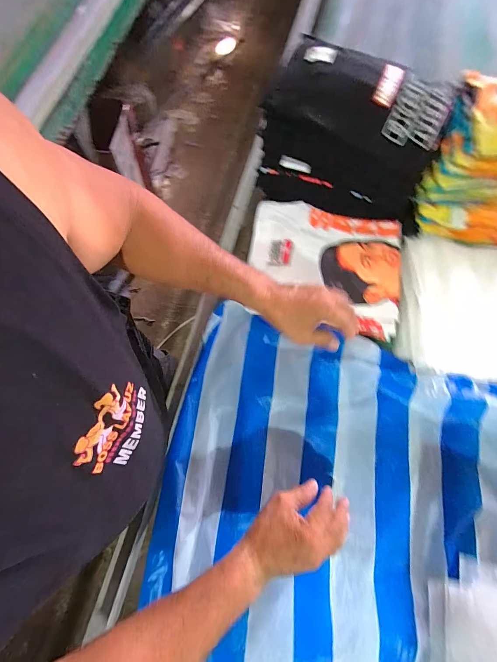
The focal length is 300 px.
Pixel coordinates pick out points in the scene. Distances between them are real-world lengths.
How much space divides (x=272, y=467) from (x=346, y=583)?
7.41 inches

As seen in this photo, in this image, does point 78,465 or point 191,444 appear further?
point 191,444

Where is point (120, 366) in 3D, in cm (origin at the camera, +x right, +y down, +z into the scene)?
(-11.1, 3.2, 25.7)

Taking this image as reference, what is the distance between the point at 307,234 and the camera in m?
0.573

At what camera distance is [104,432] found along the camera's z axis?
0.810ft

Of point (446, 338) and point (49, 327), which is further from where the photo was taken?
point (446, 338)

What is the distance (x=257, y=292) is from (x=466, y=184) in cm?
43.8

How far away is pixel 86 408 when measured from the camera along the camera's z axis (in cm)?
22.1

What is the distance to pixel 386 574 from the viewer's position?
1.413 feet

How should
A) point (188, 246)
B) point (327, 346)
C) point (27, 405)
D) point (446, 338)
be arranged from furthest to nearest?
point (446, 338), point (327, 346), point (188, 246), point (27, 405)

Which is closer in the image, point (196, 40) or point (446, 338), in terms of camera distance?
point (446, 338)

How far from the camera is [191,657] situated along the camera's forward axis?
0.903ft

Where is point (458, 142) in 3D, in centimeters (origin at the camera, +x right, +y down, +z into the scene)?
(34.7, -31.0, 50.4)

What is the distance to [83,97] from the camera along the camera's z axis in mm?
887

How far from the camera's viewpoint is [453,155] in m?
0.514

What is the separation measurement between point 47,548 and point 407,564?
1.583ft

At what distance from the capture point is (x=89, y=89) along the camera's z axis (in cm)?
89.2

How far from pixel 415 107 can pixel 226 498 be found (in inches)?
26.98

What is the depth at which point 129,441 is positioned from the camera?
28.2 centimetres

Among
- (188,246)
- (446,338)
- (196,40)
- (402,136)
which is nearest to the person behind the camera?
(188,246)

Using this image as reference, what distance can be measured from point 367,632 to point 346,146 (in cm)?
73.3

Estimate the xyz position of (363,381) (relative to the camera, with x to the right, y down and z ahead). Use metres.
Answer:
(0.194, 0.086, 0.496)

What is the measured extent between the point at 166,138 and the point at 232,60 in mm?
844
